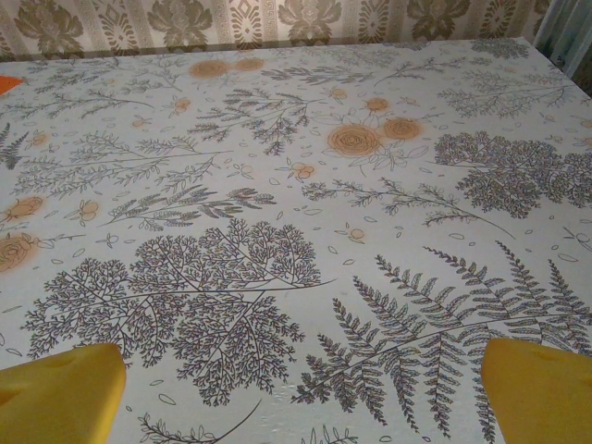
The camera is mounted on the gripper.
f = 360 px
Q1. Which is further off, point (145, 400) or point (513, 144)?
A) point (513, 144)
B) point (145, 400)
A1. A

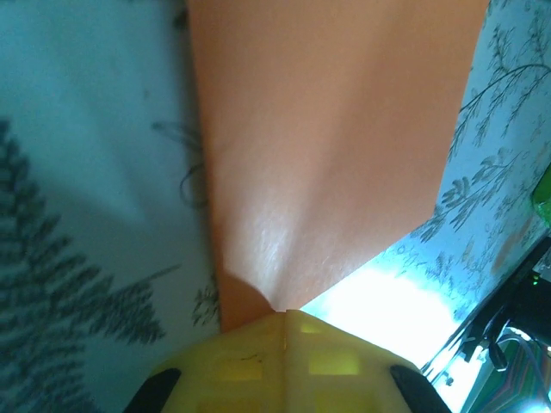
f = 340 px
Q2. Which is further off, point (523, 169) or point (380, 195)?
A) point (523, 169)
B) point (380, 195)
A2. A

